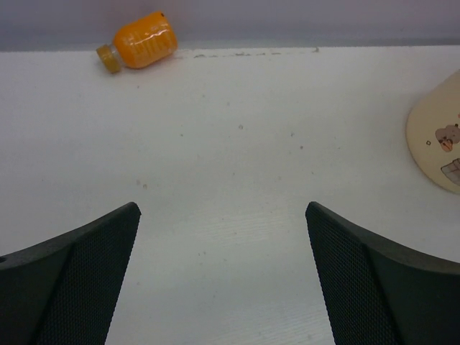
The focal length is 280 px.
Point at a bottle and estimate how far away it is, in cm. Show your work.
Location: (147, 39)
Endpoints: (103, 62), (171, 28)
Apparent size = √((171 − 103)² + (62 − 28)²) = 76 px
True size ≈ 11.6 cm
Depth = focal length × true size / apparent size = 280 × 11.6 / 76 = 42.7 cm
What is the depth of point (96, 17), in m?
0.432
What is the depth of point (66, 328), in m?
0.088
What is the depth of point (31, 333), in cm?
7.5
